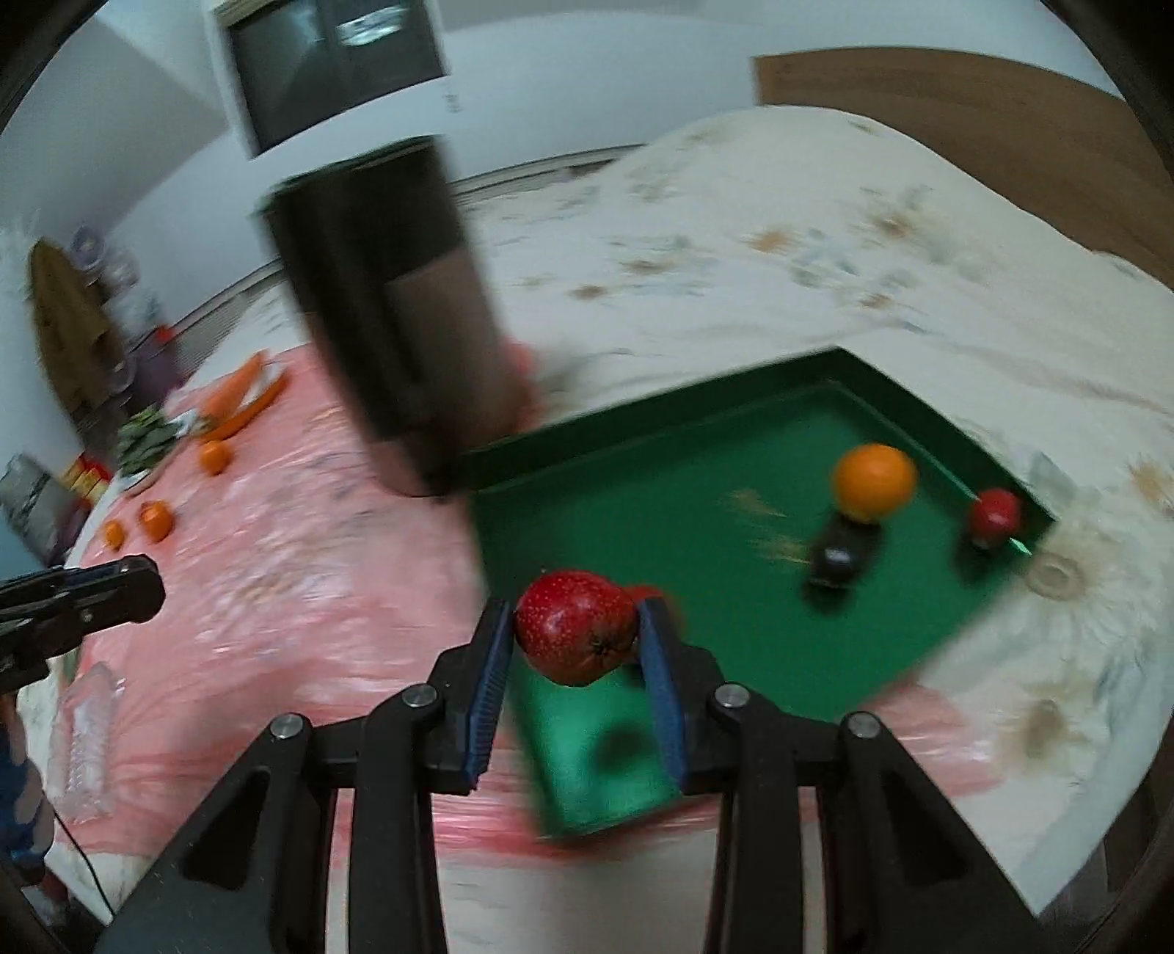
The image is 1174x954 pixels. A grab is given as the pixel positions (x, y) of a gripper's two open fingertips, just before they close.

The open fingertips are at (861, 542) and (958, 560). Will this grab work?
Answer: No

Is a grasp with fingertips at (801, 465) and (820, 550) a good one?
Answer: No

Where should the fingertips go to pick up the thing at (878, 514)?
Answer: [[815, 514], [915, 495]]

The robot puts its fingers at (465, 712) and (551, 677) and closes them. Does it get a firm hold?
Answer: No

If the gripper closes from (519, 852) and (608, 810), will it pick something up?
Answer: No

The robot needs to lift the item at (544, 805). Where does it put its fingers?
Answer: [[506, 793], [569, 764]]

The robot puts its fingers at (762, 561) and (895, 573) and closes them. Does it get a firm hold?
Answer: Yes

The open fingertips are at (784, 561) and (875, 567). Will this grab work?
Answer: Yes

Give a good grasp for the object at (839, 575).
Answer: [[787, 554], [875, 593]]

